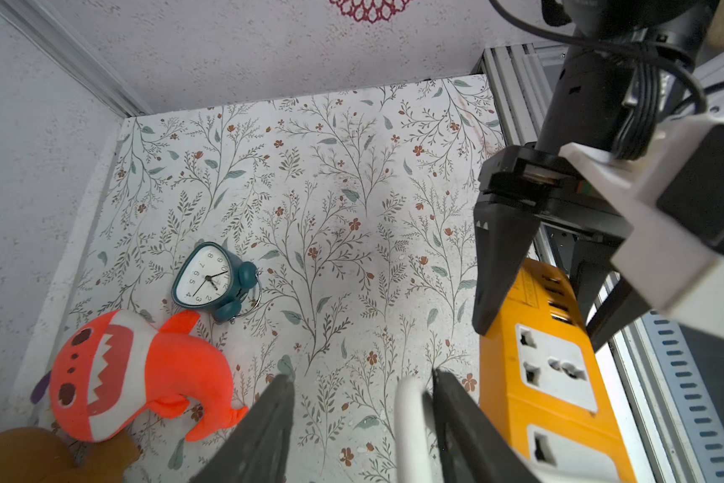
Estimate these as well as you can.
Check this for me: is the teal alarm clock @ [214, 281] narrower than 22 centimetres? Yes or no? yes
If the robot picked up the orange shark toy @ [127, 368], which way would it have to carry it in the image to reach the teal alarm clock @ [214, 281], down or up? up
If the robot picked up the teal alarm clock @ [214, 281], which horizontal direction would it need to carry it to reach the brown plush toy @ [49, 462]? left
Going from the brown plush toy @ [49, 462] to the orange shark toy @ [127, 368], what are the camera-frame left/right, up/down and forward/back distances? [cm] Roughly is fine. right: 9 / up: 10 / back: 0
